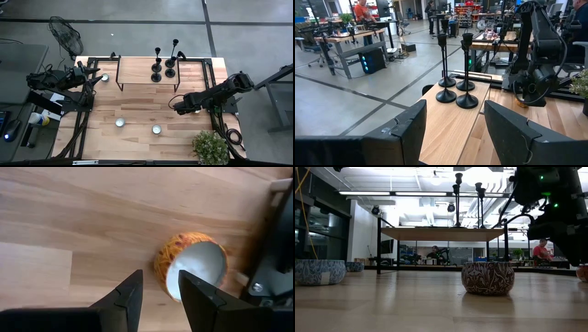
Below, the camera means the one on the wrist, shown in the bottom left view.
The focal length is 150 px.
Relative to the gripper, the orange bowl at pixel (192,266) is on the right.
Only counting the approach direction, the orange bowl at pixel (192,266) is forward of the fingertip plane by 2.6 cm.
